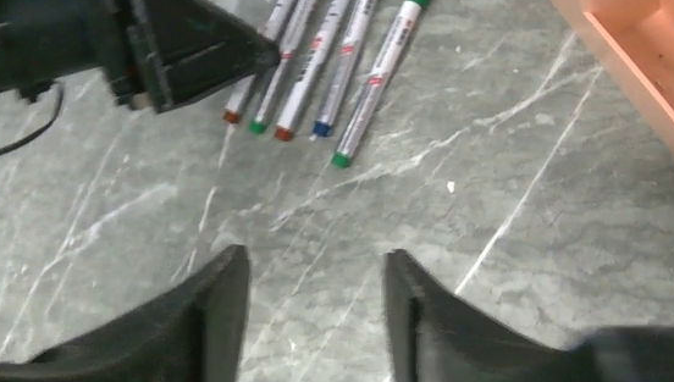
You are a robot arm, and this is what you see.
- What's the spatial distance between pixel (628, 81) and pixel (266, 51)? (Unit: cm) Number only.
= 19.5
- Pixel (47, 33): less than 20 centimetres from camera?
= No.
- camera to pixel (390, 215) distance pls
(Unit: cm) Number only.
= 28.3
